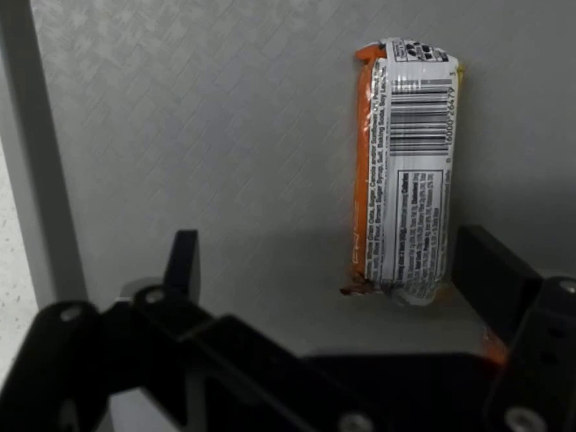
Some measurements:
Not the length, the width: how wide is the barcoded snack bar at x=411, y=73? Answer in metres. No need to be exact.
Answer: 0.04 metres
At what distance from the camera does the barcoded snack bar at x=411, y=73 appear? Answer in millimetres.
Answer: 199 millimetres
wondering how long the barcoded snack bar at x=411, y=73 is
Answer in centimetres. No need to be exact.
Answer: 12 centimetres
